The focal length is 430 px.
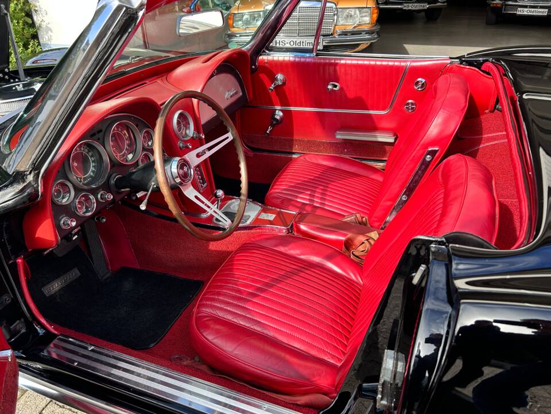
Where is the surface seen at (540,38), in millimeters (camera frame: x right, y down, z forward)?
(4917, -3110, 8008)

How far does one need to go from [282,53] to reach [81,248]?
168 cm

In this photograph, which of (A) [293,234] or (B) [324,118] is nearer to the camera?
(A) [293,234]

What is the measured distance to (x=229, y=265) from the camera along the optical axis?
181 centimetres

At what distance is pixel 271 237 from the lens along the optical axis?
1977 mm

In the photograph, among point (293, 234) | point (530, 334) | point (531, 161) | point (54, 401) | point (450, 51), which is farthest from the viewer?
point (450, 51)

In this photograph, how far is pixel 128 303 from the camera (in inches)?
85.0

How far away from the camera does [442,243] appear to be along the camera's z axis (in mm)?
882

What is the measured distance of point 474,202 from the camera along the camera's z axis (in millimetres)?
1088

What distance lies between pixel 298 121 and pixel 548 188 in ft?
6.81

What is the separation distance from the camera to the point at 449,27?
9.35 m

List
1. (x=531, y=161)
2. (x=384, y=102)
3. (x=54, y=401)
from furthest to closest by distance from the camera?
(x=384, y=102) > (x=54, y=401) > (x=531, y=161)

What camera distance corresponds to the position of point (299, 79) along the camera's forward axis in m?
2.78

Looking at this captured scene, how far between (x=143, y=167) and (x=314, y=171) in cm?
115

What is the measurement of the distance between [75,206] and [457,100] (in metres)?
1.54

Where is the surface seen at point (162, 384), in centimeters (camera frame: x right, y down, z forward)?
(-33, 52, 126)

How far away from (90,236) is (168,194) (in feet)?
3.22

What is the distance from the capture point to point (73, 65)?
114 centimetres

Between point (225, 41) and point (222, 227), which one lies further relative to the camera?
point (225, 41)

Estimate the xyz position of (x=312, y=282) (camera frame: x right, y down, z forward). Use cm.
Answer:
(14, 29, 167)

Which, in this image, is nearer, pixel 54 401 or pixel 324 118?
pixel 54 401

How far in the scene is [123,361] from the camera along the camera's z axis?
4.39 ft

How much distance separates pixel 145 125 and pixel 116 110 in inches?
10.7
